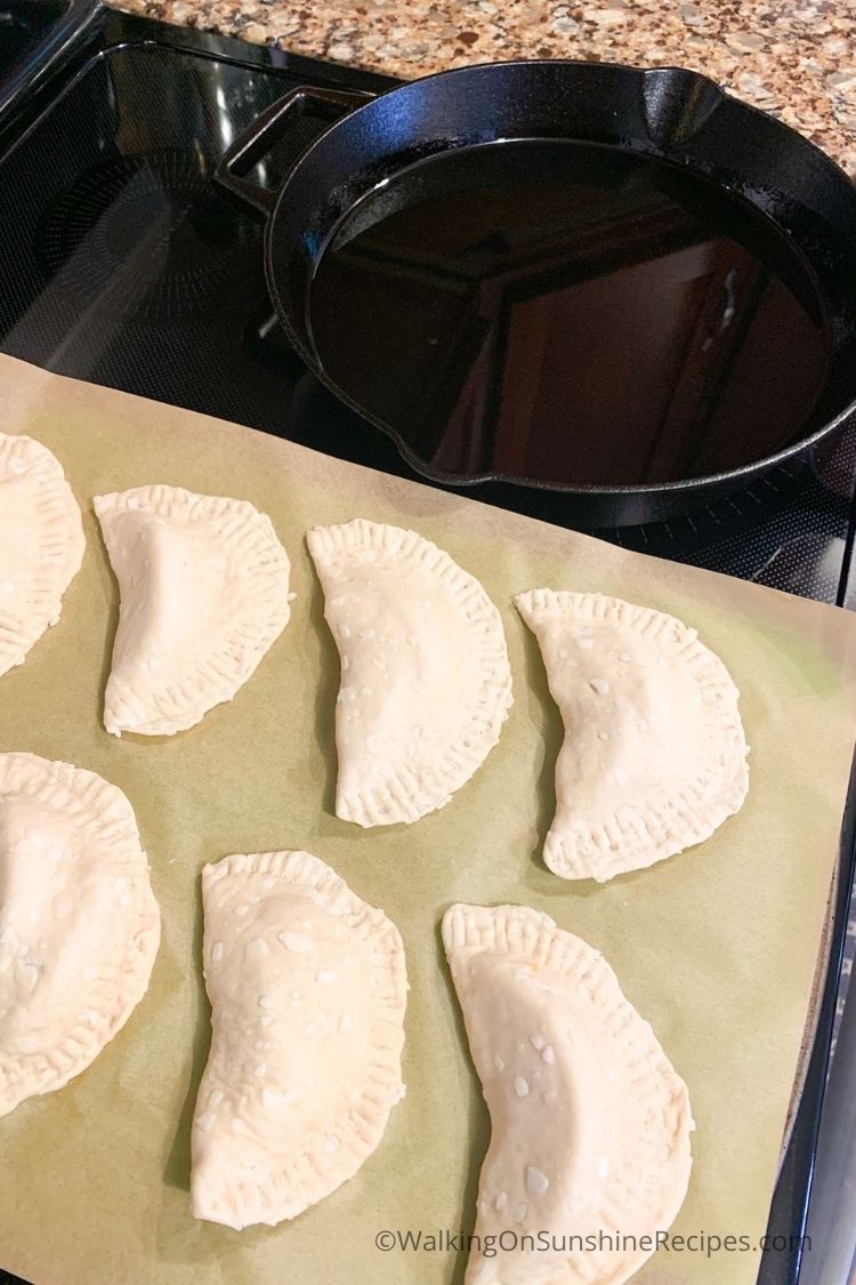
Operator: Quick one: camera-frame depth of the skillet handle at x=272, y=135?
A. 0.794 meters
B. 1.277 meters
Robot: A.
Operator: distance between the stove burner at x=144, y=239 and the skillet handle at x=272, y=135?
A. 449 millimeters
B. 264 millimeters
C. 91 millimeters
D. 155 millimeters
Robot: C.
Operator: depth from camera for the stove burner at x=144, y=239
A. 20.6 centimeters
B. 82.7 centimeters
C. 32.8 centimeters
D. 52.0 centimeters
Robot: B.
